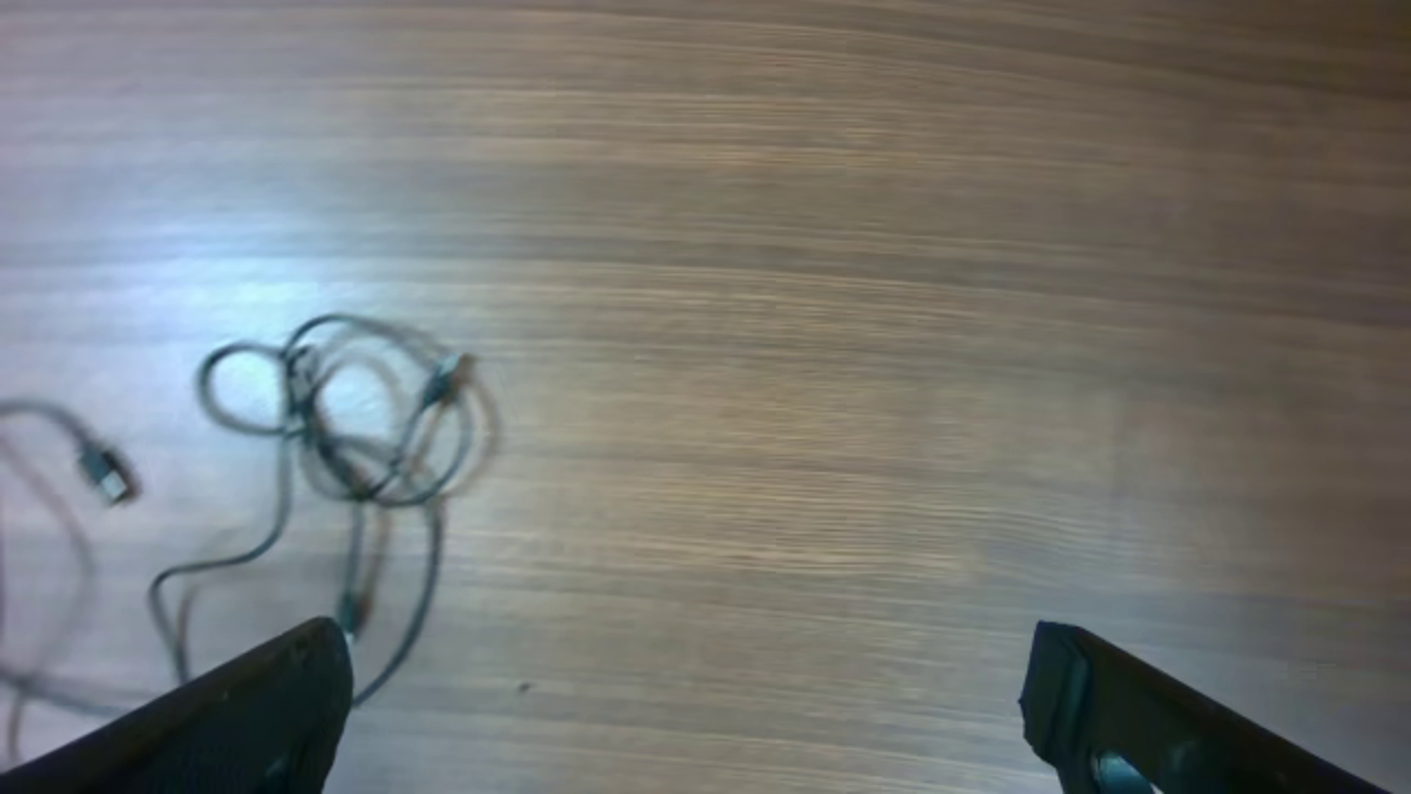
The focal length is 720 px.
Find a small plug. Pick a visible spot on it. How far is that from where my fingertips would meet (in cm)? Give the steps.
Where the fingertips would meet: pixel (697, 658), depth ≈ 9.5 cm
Small plug: pixel (104, 470), depth ≈ 36.5 cm
Ahead = object depth - fingertip depth = 36.5 - 9.5 = 27.0 cm
Right of the fingertips ≈ -30.6 cm
Down from the fingertips ≈ 0.4 cm
Straight-line distance = √(ahead² + right² + down²) = √(27.0² + (-30.6)² + 0.4²) = 40.8 cm
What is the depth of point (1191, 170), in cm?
36.7
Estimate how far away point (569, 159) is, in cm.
37.3
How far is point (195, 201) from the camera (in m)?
0.375
